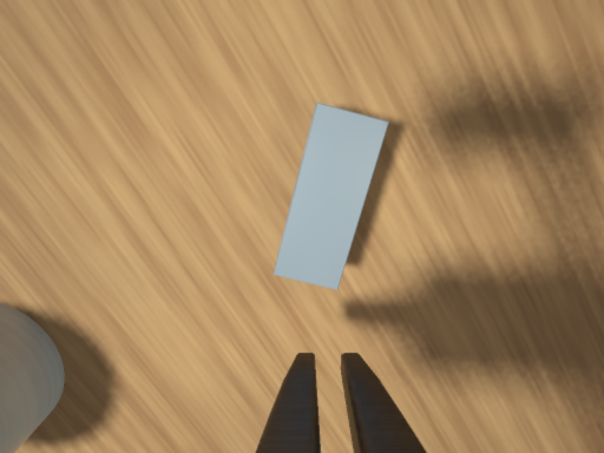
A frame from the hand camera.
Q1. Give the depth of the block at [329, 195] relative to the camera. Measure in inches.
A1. That's 5.5 inches.

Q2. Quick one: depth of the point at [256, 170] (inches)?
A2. I'd say 6.6 inches.

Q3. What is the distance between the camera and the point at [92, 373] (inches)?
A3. Close to 7.7 inches.

